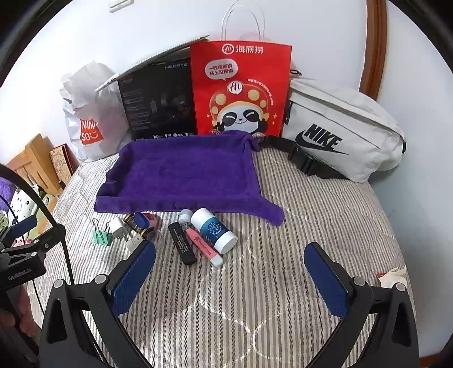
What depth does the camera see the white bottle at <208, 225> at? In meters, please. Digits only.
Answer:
0.257
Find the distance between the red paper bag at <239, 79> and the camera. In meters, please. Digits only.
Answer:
0.344
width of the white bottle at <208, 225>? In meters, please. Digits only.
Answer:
0.034
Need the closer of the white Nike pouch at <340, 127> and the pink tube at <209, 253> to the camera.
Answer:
pink tube
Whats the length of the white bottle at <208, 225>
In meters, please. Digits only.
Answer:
0.081
